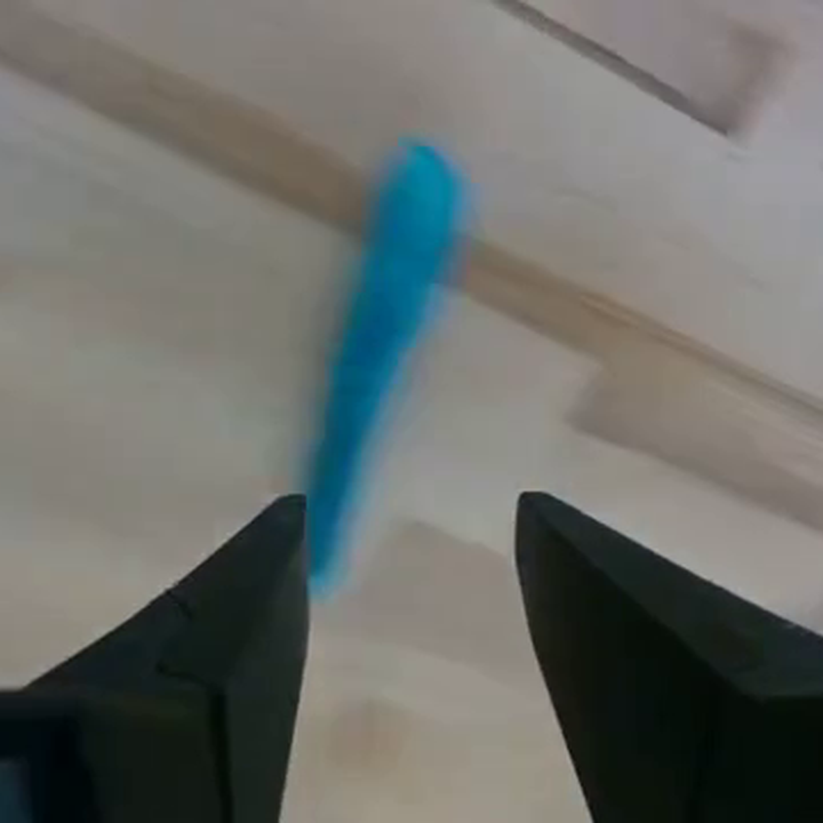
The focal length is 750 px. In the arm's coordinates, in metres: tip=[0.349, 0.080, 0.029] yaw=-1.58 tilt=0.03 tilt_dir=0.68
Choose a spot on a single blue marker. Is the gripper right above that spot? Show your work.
Single blue marker: at (373, 344)
Going straight down, the gripper lands at: (415, 434)
Offset right in the picture ≈ -0.009 m
Offset up in the picture ≈ 0.018 m
Picture right, in the arm's axes = (cos(yaw), sin(yaw)) = (cos(-1.58), sin(-1.58)) = (-0.009, -1.000)
Picture up, in the arm's axes = (-sin(yaw), cos(yaw)) = (1.000, -0.009)
Move = offset right × picture right + offset up × picture up = -0.009 × (-0.009, -1.000) + 0.018 × (1.000, -0.009) = (0.018, 0.009) m
Target = tip + move = (0.349, 0.080) + (0.018, 0.009) = (0.367, 0.089) m
Length of the move = √(0.018² + 0.009²) = 0.02012 m
Lined up (within 0.02 m)? 0.02012 ≥ 0.02, so no
